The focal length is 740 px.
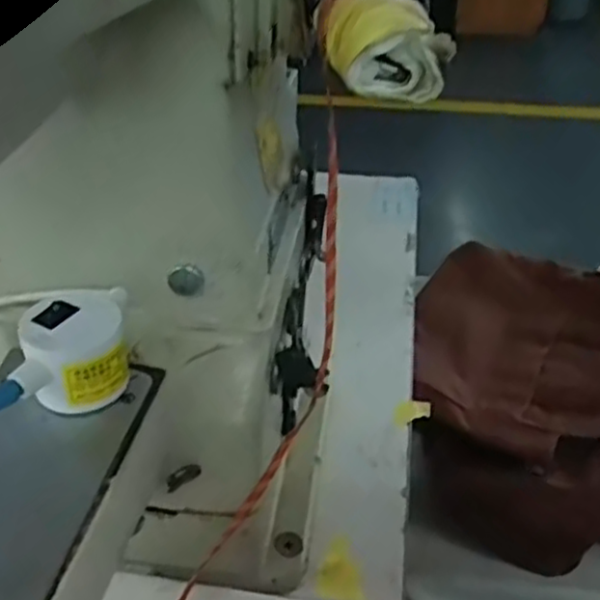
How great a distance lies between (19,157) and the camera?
27.5 centimetres

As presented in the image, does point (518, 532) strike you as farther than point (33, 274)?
Yes

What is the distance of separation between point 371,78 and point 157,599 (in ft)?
0.85

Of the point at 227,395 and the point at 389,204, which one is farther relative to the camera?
the point at 389,204

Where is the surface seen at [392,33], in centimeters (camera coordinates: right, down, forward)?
(3.0, -8.6, 23.8)

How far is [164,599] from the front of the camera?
0.35 metres

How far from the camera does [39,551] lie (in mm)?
227

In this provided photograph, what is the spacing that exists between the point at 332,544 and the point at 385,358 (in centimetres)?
16.4

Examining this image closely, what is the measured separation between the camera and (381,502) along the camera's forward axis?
1.416 feet

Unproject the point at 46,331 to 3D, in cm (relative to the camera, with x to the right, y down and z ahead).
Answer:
(-9.0, 1.1, 26.2)

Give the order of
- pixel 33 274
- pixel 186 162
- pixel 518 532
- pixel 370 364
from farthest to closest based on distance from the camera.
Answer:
pixel 518 532 → pixel 370 364 → pixel 33 274 → pixel 186 162

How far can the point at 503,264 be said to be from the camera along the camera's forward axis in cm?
80.2

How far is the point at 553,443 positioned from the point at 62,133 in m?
0.49

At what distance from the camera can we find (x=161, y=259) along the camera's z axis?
29.7cm

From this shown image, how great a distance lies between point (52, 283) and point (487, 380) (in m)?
0.49

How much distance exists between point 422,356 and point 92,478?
47.4cm

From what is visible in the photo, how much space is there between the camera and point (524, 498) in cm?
60.6

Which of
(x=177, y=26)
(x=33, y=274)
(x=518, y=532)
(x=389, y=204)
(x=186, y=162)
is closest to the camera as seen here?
(x=177, y=26)

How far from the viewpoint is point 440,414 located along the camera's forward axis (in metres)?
0.65

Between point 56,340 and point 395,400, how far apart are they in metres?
0.29

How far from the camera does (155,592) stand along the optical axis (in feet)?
1.17

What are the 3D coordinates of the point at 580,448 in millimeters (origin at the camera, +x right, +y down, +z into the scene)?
(232, 122, 608)

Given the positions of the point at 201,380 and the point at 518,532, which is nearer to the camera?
the point at 201,380
